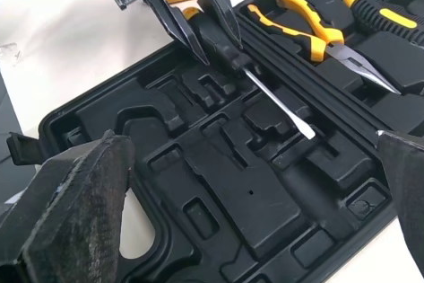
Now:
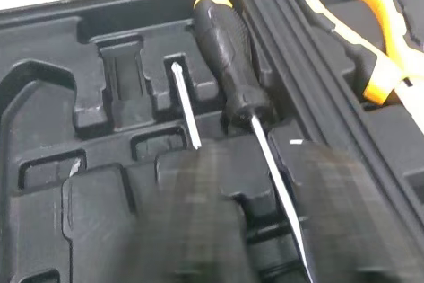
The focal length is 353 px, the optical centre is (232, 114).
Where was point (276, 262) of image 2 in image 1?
[300, 148]
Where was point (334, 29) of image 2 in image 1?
[282, 31]
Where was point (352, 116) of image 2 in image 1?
[309, 71]
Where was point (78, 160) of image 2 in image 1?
[175, 150]
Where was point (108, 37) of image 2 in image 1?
[155, 82]
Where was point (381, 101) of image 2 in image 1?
[321, 59]
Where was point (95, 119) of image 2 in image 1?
[178, 124]
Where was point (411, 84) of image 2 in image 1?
[332, 46]
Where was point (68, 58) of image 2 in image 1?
[144, 100]
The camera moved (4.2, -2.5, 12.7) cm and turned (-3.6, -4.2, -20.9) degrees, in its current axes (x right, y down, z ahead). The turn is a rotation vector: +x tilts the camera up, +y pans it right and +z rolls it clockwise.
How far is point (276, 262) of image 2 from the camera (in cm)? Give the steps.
In image 1: (300, 148)
Lens distortion: small
Corrected for the turn = (300, 148) rotated by (3.6, 4.2, 20.9) degrees = (313, 153)
Parallax in y = 153 - 262 = -109 px
Pixels from centre = 153 - 114 = 39 px
Depth = (focal length * move down - pixels from centre * move ahead) / parallax = (353 * (-2.5) - 39 * 12.7) / (-109) = (-882.5 - 495.3) / (-109) = -1377.8 / (-109) = 12.6 cm
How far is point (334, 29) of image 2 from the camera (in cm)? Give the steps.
In image 1: (282, 31)
Lens distortion: small
Corrected for the turn = (282, 31) rotated by (3.6, 4.2, 20.9) degrees = (341, 35)
Parallax in x = 341 - 334 = 7 px, too small to triangulate
Estimated depth: about 17.8 cm
